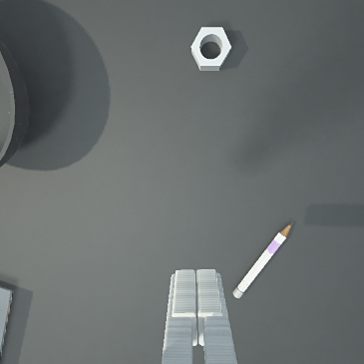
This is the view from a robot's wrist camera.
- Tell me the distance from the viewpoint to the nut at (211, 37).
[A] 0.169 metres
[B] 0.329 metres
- [A]
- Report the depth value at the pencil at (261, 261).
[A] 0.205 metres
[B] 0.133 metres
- [A]
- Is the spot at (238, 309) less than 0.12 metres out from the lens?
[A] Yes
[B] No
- [B]
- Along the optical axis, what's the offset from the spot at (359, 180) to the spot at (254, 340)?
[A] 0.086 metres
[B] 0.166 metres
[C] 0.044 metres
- [C]
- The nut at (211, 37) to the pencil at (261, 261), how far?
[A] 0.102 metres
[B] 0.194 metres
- [B]
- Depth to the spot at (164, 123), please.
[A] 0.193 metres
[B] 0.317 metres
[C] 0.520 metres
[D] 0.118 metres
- [A]
